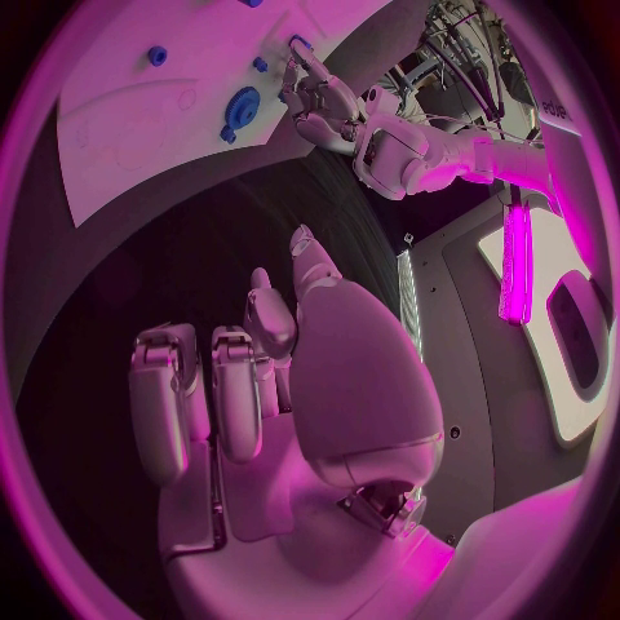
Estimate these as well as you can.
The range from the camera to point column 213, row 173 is 282 mm.
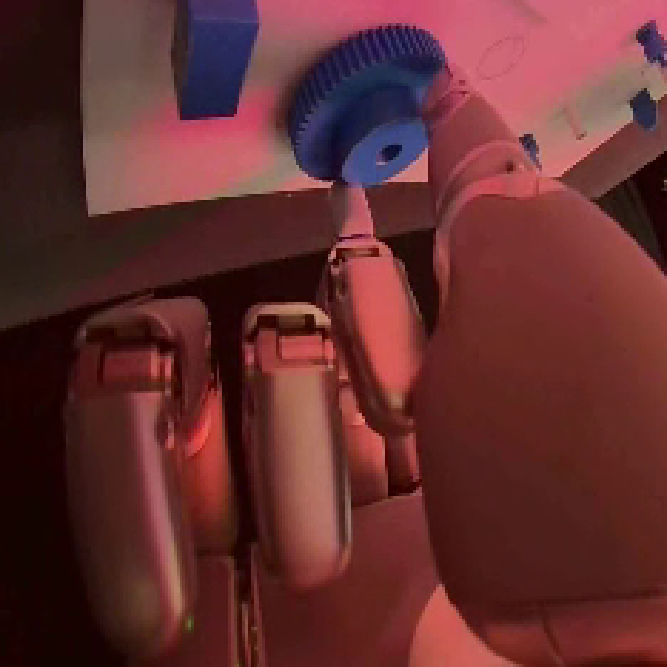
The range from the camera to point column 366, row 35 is 98 mm.
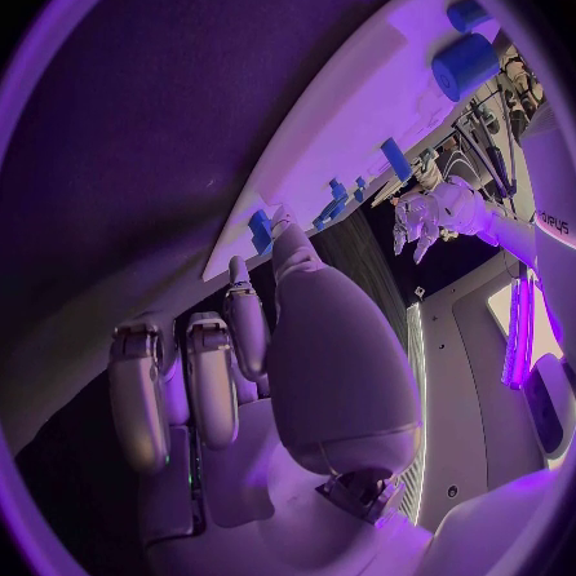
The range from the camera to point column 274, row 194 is 100 mm.
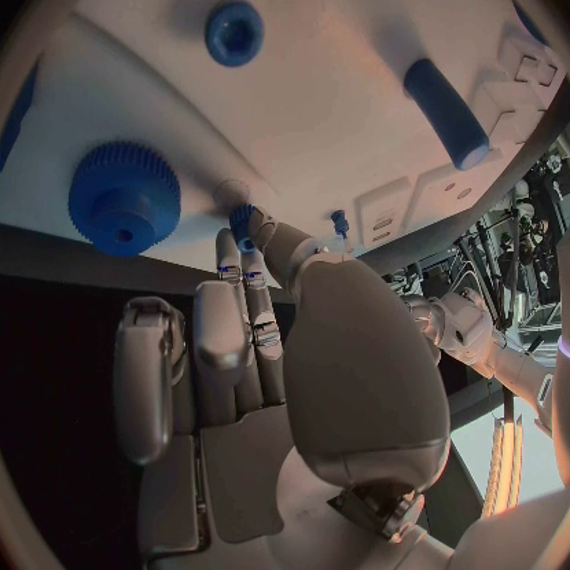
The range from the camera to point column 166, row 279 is 183 mm.
